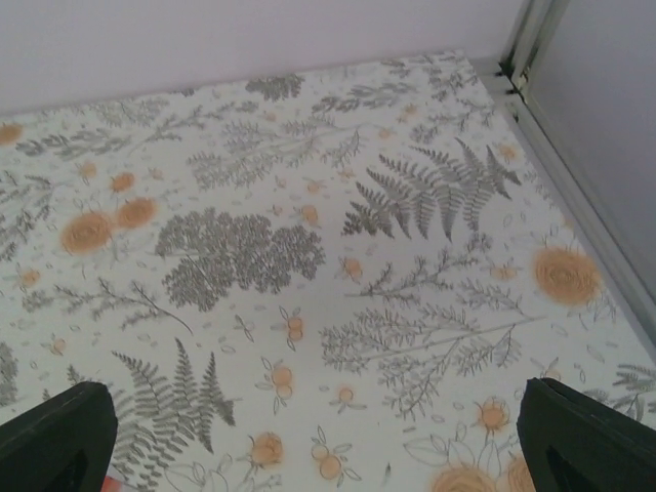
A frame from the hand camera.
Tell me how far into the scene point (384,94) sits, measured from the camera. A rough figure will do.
431 mm.
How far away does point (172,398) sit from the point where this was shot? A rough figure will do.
275 mm.
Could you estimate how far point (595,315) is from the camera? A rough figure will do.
307 mm.
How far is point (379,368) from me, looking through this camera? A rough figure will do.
286 mm.
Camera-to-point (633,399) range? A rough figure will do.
276 mm.
